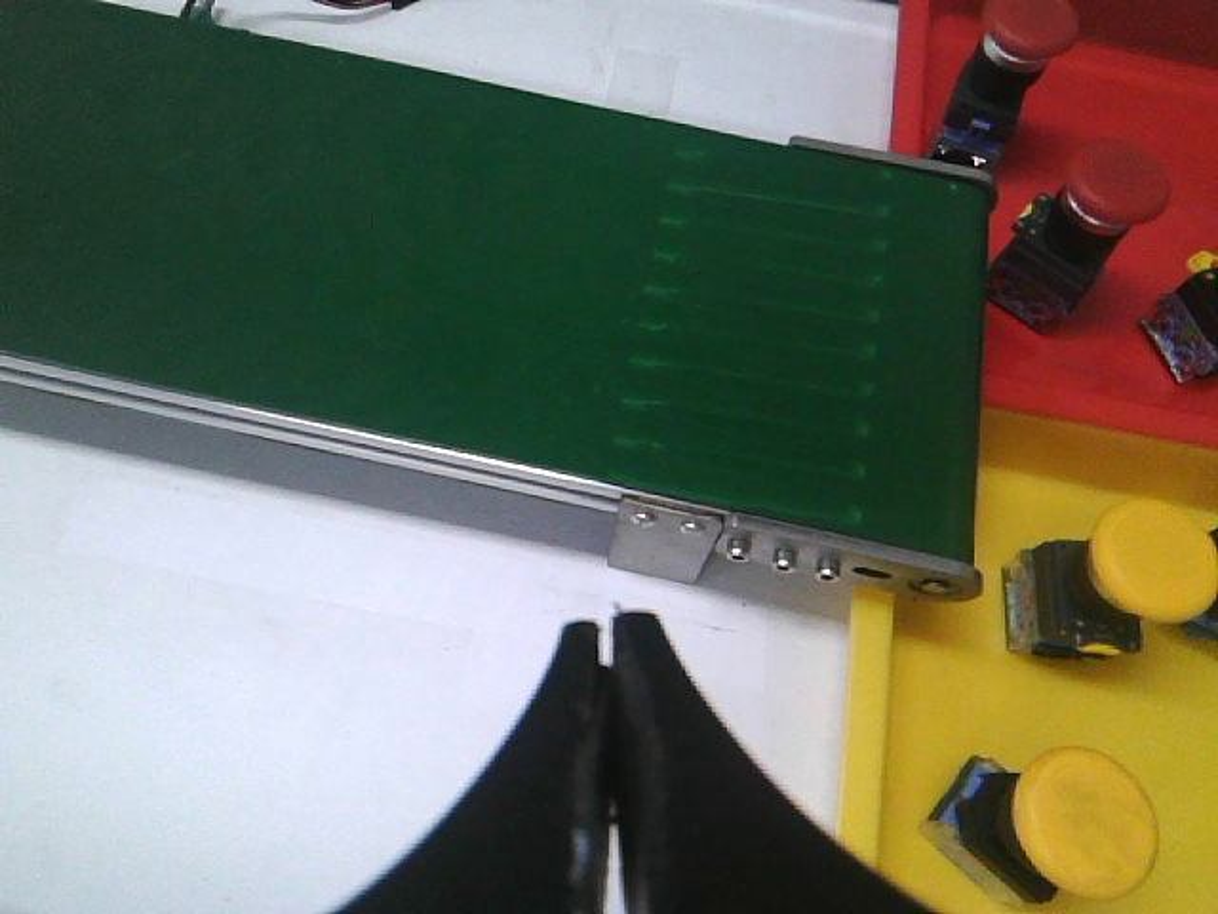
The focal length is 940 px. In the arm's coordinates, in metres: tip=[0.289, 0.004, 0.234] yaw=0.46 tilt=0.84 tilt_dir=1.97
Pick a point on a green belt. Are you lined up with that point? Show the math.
Green belt: pixel (440, 267)
Where the gripper would land, going straight down: (581, 839)
Error right in the image ≈ -0.049 m
Error up in the image ≈ 0.173 m
Image right, in the arm's axes = (cos(yaw), sin(yaw)) = (cos(0.46), sin(0.46)) = (0.896, 0.444)
Image up, in the arm's axes = (-sin(yaw), cos(yaw)) = (-0.444, 0.896)
Move = error right × image right + error up × image up = -0.049 × (0.896, 0.444) + 0.173 × (-0.444, 0.896) = (-0.121, 0.133) m
New position = tip + move = (0.289, 0.004) + (-0.121, 0.133) = (0.168, 0.137) m
Length of the move = √((-0.121)² + 0.133²) = 0.180 m
Lined up (within 0.02 m)? 0.180 ≥ 0.02, so no
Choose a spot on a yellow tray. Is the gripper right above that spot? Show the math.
Yellow tray: pixel (914, 724)
Where the gripper would land, going straight down: (581, 839)
Error right in the image ≈ 0.117 m
Error up in the image ≈ 0.037 m
Image right, in the arm's axes = (cos(yaw), sin(yaw)) = (cos(0.46), sin(0.46)) = (0.896, 0.444)
Image up, in the arm's axes = (-sin(yaw), cos(yaw)) = (-0.444, 0.896)
Move = error right × image right + error up × image up = 0.117 × (0.896, 0.444) + 0.037 × (-0.444, 0.896) = (0.088, 0.085) m
New position = tip + move = (0.289, 0.004) + (0.088, 0.085) = (0.377, 0.089) m
Length of the move = √(0.088² + 0.085²) = 0.122 m
Lined up (within 0.02 m)? 0.122 ≥ 0.02, so no
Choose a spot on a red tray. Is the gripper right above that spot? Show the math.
Red tray: pixel (933, 79)
Where the gripper would land, going straight down: (581, 839)
Error right in the image ≈ 0.173 m
Error up in the image ≈ 0.340 m
Image right, in the arm's axes = (cos(yaw), sin(yaw)) = (cos(0.46), sin(0.46)) = (0.896, 0.444)
Image up, in the arm's axes = (-sin(yaw), cos(yaw)) = (-0.444, 0.896)
Move = error right × image right + error up × image up = 0.173 × (0.896, 0.444) + 0.340 × (-0.444, 0.896) = (0.004, 0.381) m
New position = tip + move = (0.289, 0.004) + (0.004, 0.381) = (0.293, 0.385) m
Length of the move = √(0.004² + 0.381²) = 0.381 m
Lined up (within 0.02 m)? 0.381 ≥ 0.02, so no
